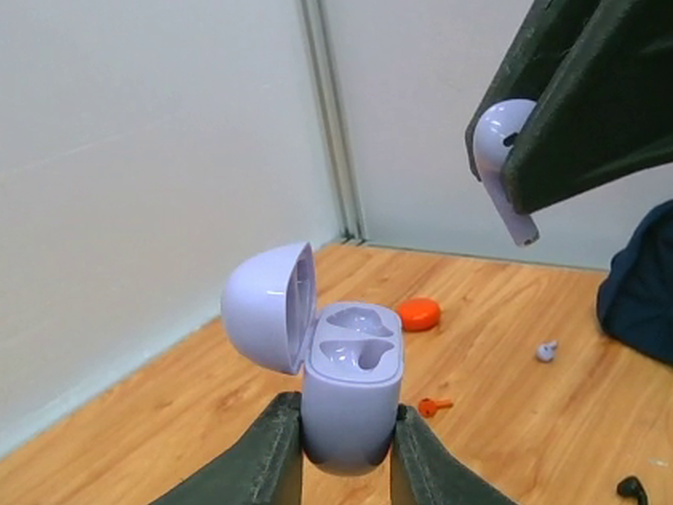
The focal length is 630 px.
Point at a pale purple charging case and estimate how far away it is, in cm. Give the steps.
Position in the image: (349, 345)
Opposite edges: (263, 253), (389, 440)
Span in pixels = √((389 − 263)² + (440 − 253)²) = 225 px
Actual span ≈ 4.7 cm
Depth = focal length × actual span ÷ span in pixels = 630 × 4.7 ÷ 225 = 13.2 cm
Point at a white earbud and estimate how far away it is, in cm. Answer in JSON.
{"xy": [497, 125], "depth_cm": 13.3}
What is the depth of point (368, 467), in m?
0.130
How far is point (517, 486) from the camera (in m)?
0.451
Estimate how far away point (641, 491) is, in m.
0.419
